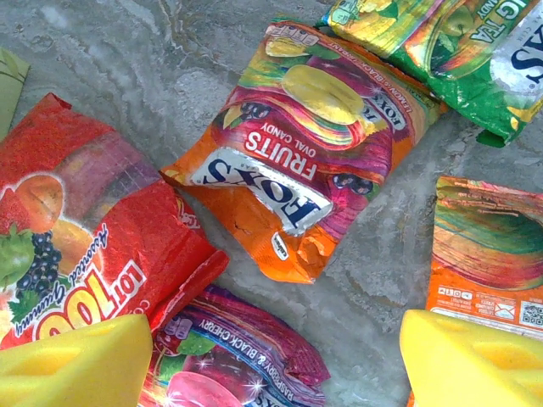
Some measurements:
direction to move the orange packet at column 487, row 253 to reach the yellow-green packet at column 13, row 68, left or right: left
In image terms, the vertical direction the yellow-green packet at column 13, row 68 must move to reach the orange packet at column 487, row 253 is down.
toward the orange packet at column 487, row 253, the camera-relative depth direction for the yellow-green packet at column 13, row 68: closer
